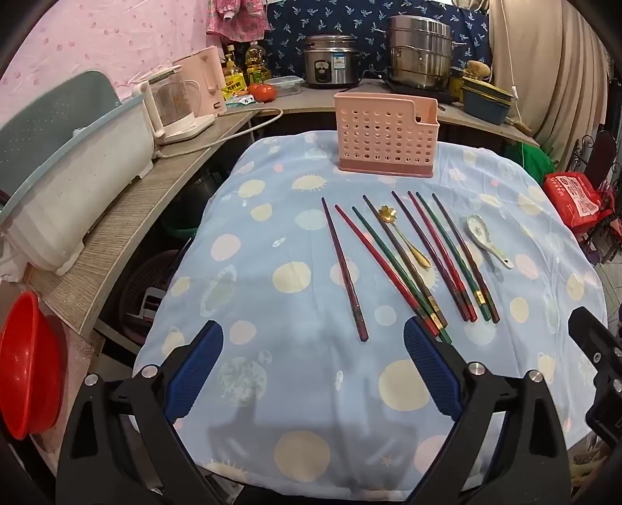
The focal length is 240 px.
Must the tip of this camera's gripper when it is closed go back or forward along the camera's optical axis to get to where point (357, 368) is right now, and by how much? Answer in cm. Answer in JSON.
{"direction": "forward", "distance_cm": 7.6}

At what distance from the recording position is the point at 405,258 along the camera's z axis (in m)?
0.285

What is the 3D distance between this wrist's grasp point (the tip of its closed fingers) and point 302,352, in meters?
0.113

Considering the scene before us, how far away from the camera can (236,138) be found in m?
0.721

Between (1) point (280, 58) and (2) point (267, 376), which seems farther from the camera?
(1) point (280, 58)

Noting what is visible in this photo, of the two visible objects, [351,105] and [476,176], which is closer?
[351,105]

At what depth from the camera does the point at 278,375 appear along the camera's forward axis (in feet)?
0.680

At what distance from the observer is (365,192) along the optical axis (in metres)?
0.383

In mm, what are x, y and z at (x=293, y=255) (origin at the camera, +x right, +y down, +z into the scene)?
(-24, 4, 310)

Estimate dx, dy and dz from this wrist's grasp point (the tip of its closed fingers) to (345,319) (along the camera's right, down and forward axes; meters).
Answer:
(0.036, 0.036, 0.114)

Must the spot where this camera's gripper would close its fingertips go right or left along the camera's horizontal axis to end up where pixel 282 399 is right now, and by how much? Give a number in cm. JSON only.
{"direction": "left", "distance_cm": 2.7}

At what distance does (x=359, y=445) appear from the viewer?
0.510 ft

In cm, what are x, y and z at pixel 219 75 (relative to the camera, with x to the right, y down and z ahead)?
(-27.2, -52.4, 52.7)

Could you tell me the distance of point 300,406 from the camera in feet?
0.607

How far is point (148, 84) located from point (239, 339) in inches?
25.08

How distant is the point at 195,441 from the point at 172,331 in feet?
0.443

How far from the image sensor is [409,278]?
26.6 centimetres

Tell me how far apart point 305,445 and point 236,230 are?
299 millimetres

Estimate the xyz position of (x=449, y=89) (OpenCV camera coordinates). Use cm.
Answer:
(65.3, -76.7, 79.6)

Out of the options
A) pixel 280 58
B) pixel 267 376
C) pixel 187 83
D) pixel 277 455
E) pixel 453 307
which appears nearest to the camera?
pixel 277 455

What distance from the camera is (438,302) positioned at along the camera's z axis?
0.242 metres

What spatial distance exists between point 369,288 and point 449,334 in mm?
108

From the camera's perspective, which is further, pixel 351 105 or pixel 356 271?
pixel 351 105

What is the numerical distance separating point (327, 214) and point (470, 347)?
10.48 inches

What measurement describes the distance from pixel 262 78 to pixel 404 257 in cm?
106.3

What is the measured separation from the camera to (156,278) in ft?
1.962

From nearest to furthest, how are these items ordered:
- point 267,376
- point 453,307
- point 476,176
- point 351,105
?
1. point 267,376
2. point 453,307
3. point 351,105
4. point 476,176
